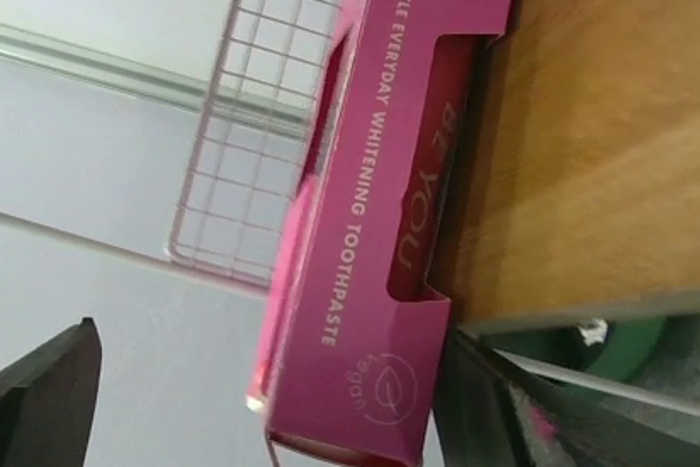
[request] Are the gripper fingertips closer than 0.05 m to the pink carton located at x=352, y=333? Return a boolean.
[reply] true
